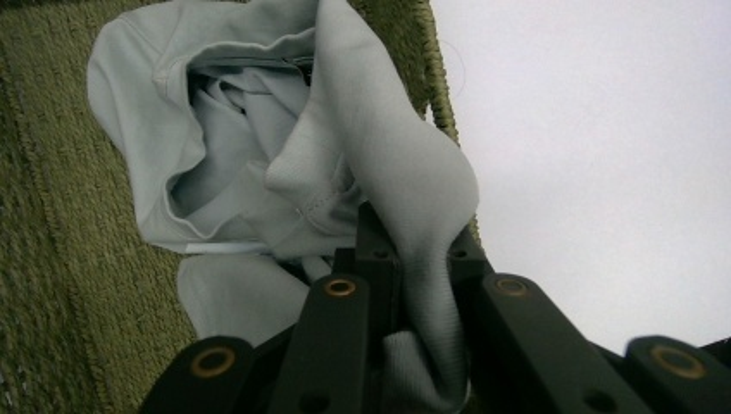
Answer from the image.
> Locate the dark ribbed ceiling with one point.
not in view
> how far is point (133, 166) from point (397, 266) in real life
Use centimetres. Just the number.
19.1
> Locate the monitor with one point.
can't see any monitor
> Where in the image do you see the garment, and how far from the camera (in centimetres)?
(250, 147), 22.0 centimetres
> How far is the basket at pixel (59, 259) from where the picture was taken? Use centimetres. Just the number.
25.1
